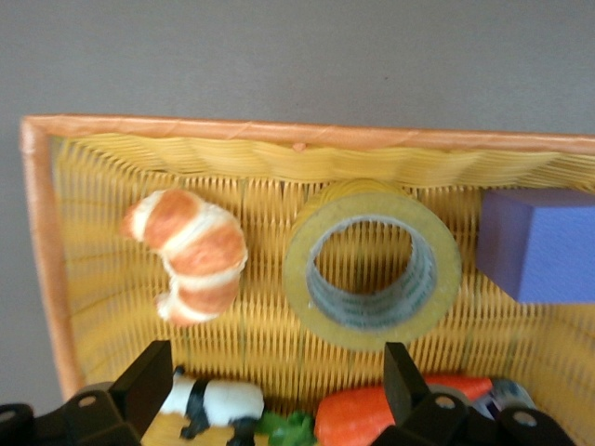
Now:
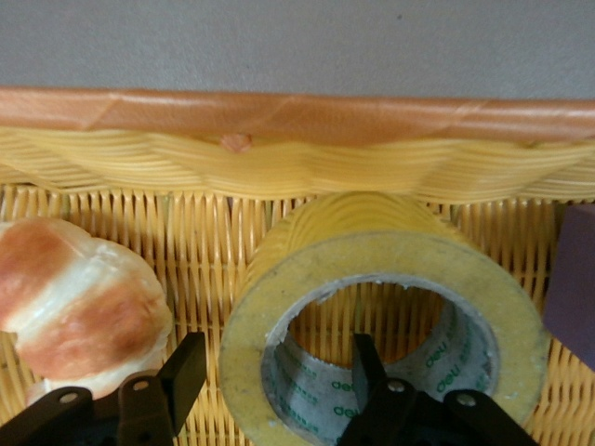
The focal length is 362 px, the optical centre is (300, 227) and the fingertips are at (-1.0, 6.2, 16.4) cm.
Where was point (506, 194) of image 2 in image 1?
[449, 182]
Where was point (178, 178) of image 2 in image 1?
[255, 168]
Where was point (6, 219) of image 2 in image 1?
[148, 191]
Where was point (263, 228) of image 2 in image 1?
[302, 201]
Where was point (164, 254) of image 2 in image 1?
[240, 216]
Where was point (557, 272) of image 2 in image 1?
[482, 232]
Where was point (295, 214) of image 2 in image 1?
[323, 191]
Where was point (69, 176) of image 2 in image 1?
[191, 165]
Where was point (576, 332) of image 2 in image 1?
[491, 265]
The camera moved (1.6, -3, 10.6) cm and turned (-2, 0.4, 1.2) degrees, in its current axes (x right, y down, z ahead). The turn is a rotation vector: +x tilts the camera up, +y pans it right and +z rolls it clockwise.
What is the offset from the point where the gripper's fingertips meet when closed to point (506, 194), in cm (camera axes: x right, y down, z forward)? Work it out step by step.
Match in image 1: (449, 182)
Lens distortion: small
With the camera's turn undone = (449, 182) rotated by (2, -0.4, -1.2) degrees = (446, 166)
Parallax in x = 446 − 506 = -60 px
Pixels from centre = 446 − 300 = 146 px
Depth = (focal length × move right − pixels from centre × move ahead) / parallax = (362 × 1.6 − 146 × 10.6) / (-60) = (579.2 − 1547.6) / (-60) = -968.4 / (-60) = 16.1 cm
Right of the camera = (x − centre x) × depth / focal length = (506 − 300) × 16.1 / 362 = 9.2 cm
Down from the camera = (y − centre y) × depth / focal length = (194 − 227) × 16.1 / 362 = -1.5 cm
Offset = (right, down, depth) − fingertips = (9.2, -1.5, 16.1) − (-1.0, 6.2, 16.4) = (10.2, -7.7, -0.3) cm
Between the fingers? no
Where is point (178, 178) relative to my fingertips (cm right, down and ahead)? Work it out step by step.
Match in image 1: (255, 168)
Lens distortion: small
With the camera's turn undone = (255, 168) rotated by (2, -0.4, -1.2) degrees = (251, 156)
Parallax in x = 251 − 178 = 73 px
Pixels from centre = 251 − 300 = -49 px
Depth = (focal length × move right − pixels from centre × move ahead) / parallax = (362 × 1.6 − (-49) × 10.6) / 73 = (579.2 − (-519.4)) / 73 = 1098.6 / 73 = 15.0 cm
Right of the camera = (x − centre x) × depth / focal length = (178 − 300) × 15.0 / 362 = -5.1 cm
Down from the camera = (y − centre y) × depth / focal length = (178 − 227) × 15.0 / 362 = -2.0 cm
Offset = (right, down, depth) − fingertips = (-5.1, -2.0, 15.0) − (-1.0, 6.2, 16.4) = (-4.1, -8.2, -1.4) cm
Between the fingers? no
